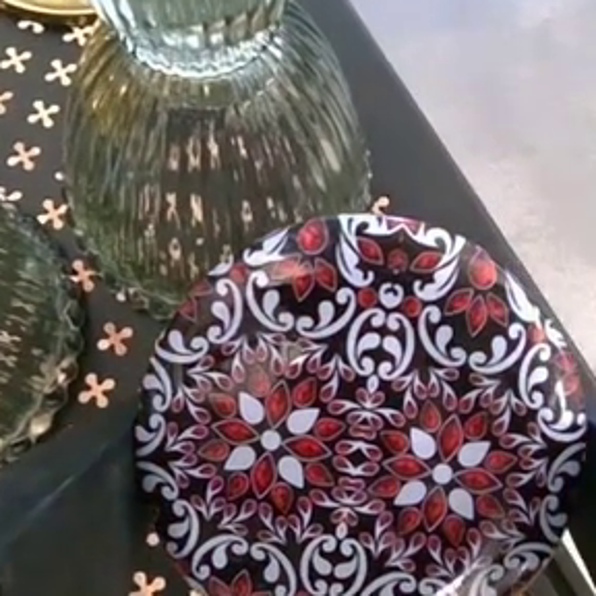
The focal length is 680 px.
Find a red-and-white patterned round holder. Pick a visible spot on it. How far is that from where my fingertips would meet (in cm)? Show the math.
Where the fingertips would meet: pixel (364, 419), depth ≈ 10.9 cm
Red-and-white patterned round holder: pixel (363, 423), depth ≈ 9.1 cm
Forward = object depth - fingertip depth = 9.1 - 10.9 = -1.8 cm
Right of the fingertips ≈ -0.2 cm
Down from the fingertips ≈ -0.2 cm
Distance = √(forward² + right² + down²) = √((-1.8)² + (-0.2)² + (-0.2)²) = 1.8 cm
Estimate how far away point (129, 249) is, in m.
0.13
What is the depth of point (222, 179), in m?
0.12
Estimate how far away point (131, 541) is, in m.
0.09
